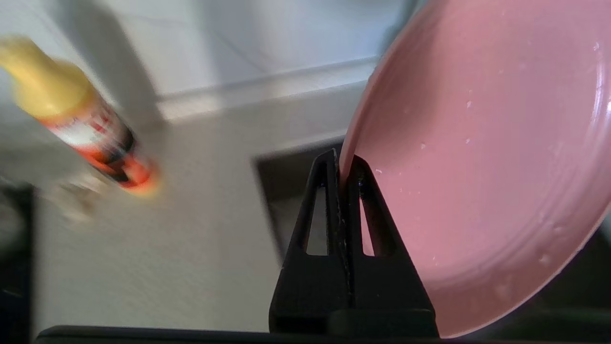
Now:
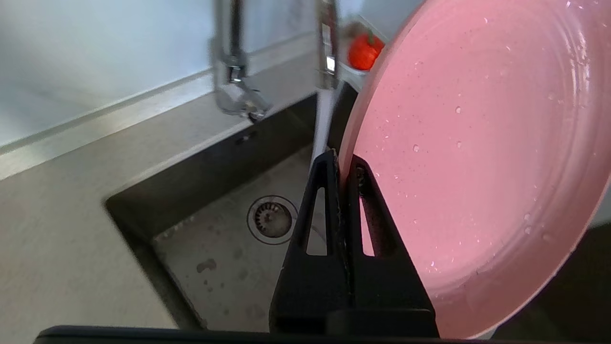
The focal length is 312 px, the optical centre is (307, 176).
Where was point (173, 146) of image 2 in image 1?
[324, 123]
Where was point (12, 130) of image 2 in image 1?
[206, 79]
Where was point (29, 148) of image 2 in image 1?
[212, 97]
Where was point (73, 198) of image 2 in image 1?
[233, 149]
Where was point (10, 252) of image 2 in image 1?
[181, 180]
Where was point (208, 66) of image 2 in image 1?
[378, 52]
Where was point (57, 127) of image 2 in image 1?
[237, 83]
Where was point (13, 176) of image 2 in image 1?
[195, 116]
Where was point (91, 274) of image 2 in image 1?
[233, 219]
